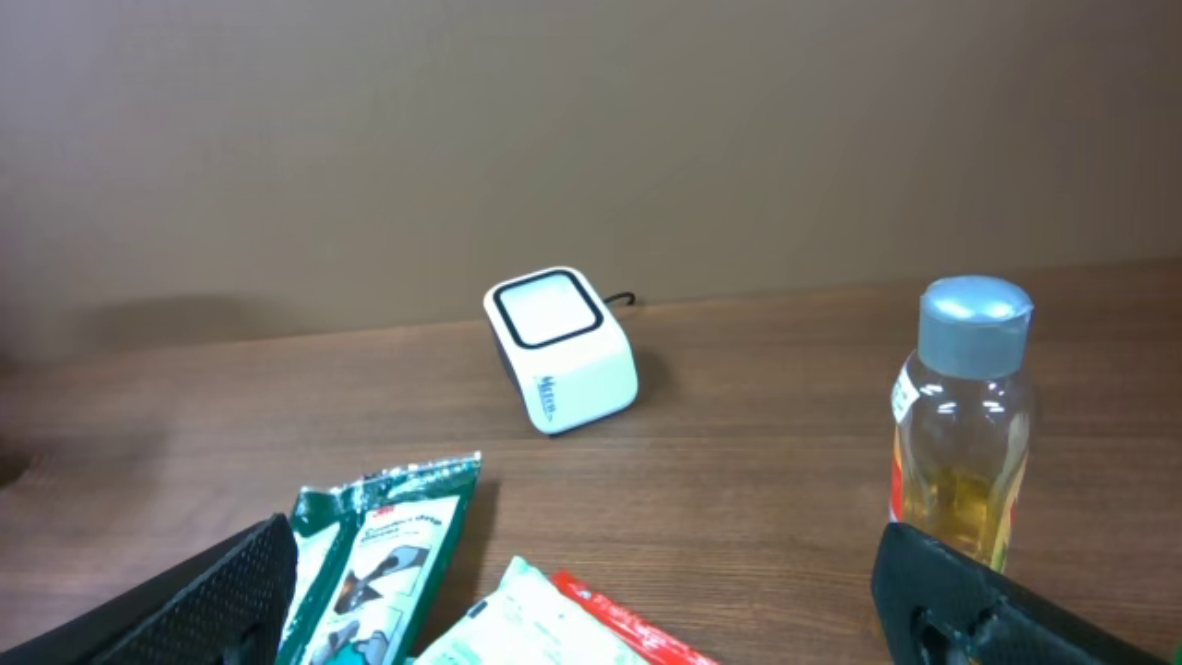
- Set the gripper width for the white barcode scanner at (564, 348): how wide is it?
- 3.6 inches
- How far is the long green packet at (379, 525) from me, looking through this camera?
- 14.0 inches
- Tell me which of the yellow bottle at (963, 398) and the white barcode scanner at (564, 348) is more distant from the lens.
- the white barcode scanner
